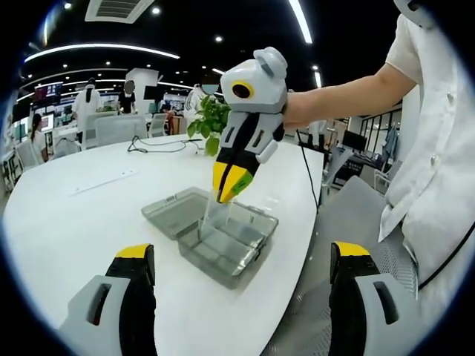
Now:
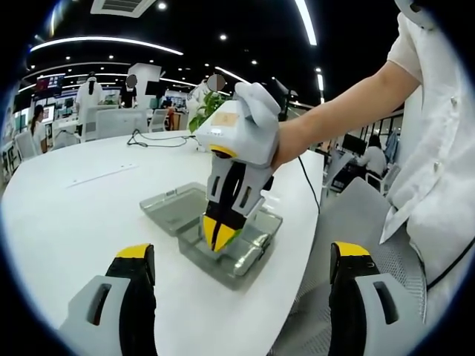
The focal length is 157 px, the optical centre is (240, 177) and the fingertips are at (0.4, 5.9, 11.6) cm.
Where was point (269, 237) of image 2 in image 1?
[264, 239]
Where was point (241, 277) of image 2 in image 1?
[238, 277]
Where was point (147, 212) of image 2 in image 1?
[148, 218]
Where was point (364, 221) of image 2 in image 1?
[361, 220]
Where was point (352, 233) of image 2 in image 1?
[349, 232]
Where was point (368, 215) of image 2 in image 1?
[364, 214]
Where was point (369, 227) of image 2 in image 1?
[366, 226]
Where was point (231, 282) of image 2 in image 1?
[229, 282]
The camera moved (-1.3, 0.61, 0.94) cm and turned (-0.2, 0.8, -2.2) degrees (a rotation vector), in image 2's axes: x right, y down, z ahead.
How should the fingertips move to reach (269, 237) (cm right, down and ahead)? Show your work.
In image 1: (264, 239)
Lens distortion: small
With the camera's turn undone = (264, 239) rotated by (0.2, -0.8, 2.2) degrees = (259, 239)
Parallax in x = 259 - 269 = -10 px
Pixels from centre = 259 - 240 = 19 px
Depth = (focal length * move right - pixels from centre * move ahead) / parallax = (157 * (-1.3) - 19 * 0.94) / (-10) = (-204.1 - 17.86) / (-10) = -221.96 / (-10) = 22.2 cm
Right of the camera ≈ 4.2 cm
Down from the camera ≈ 9.1 cm
Offset = (right, down, depth) - fingertips = (4.2, 9.1, 22.2) - (0.4, 5.9, 11.6) = (3.8, 3.2, 10.6) cm
Would closing now pinch that exact spot? no
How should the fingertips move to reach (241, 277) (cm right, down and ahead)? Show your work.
In image 1: (238, 277)
Lens distortion: too large to triangulate
Depth by eye ≈ 15.5 cm
Right of the camera ≈ 0.1 cm
Down from the camera ≈ 11.6 cm
Offset = (right, down, depth) - fingertips = (0.1, 11.6, 15.5) - (0.4, 5.9, 11.6) = (-0.3, 5.7, 3.9) cm
Would closing now pinch that exact spot? no
